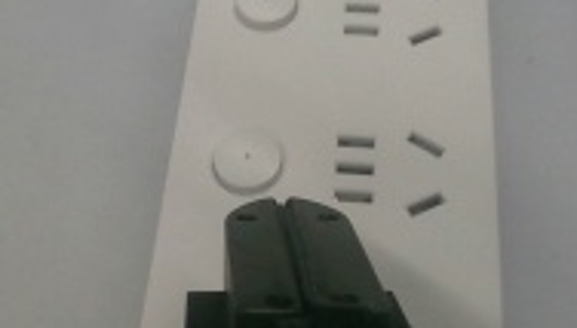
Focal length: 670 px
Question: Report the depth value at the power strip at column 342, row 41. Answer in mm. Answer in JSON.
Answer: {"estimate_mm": 166}

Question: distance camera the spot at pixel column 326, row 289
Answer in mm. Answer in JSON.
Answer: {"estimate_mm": 80}

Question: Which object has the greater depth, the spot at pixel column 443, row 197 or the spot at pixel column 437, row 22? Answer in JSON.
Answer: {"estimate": "spot at pixel column 437, row 22"}

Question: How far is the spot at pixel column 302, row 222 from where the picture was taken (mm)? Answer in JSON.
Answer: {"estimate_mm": 100}

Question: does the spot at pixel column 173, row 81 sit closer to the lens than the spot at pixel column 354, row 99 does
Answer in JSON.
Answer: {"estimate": false}

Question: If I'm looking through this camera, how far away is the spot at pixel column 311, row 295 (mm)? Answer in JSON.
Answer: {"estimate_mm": 78}

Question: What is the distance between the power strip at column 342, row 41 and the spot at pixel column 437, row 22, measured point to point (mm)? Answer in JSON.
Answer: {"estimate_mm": 23}

